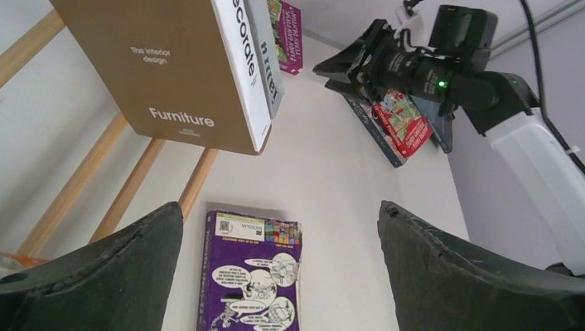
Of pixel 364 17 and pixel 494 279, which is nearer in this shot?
pixel 494 279

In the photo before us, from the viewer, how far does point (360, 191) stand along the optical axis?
0.646 m

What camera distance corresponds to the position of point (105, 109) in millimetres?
417

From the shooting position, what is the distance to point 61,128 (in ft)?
1.250

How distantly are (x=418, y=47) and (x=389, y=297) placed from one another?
15.69 inches

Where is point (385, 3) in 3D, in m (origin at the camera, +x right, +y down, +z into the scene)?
(0.180, -0.314, 0.692)

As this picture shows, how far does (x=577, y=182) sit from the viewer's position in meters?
0.372

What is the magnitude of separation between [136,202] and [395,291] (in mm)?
351

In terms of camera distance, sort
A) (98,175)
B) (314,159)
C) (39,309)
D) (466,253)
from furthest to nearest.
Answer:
1. (314,159)
2. (98,175)
3. (466,253)
4. (39,309)

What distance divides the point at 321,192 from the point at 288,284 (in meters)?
0.173

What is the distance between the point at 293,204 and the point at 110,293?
0.460 metres

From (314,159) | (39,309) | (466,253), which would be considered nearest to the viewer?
(39,309)

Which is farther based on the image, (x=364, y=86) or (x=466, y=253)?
(x=364, y=86)

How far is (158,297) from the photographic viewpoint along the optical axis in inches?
4.68

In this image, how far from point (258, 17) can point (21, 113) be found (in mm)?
270

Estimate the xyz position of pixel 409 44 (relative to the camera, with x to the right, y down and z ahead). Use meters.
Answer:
(0.170, -0.176, 0.519)

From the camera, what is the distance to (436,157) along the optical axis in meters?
0.848

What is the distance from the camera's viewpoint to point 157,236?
11.6 centimetres

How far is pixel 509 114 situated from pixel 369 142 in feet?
1.059

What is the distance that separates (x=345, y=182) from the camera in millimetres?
631

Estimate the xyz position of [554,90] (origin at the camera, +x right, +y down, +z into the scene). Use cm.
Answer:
(56.0, -16.0, 76.8)

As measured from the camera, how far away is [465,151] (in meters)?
0.903
